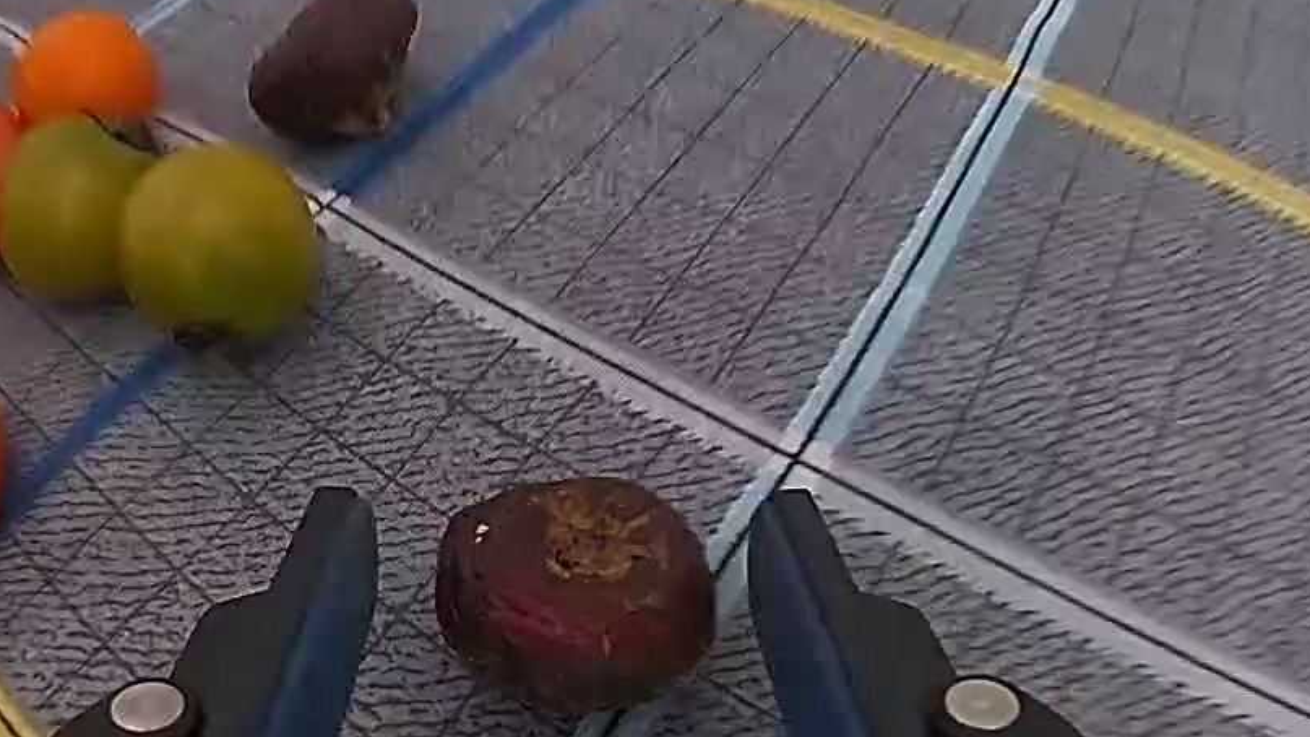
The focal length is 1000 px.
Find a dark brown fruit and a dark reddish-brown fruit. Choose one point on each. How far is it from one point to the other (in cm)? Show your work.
Dark brown fruit: at (327, 81), depth: about 19.2 cm
Dark reddish-brown fruit: at (570, 586), depth: about 11.5 cm
Difference in the image plane: about 8.8 cm
Depth difference = 19.2 - 11.5 = 7.7 cm
Straight-line distance = sqrt(difference in the image plane^2 + depth difference^2) = sqrt(8.8^2 + 7.7^2) = 11.7 cm
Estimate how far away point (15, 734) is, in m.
0.12
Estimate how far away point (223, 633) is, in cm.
8.6
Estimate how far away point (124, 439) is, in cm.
16.2
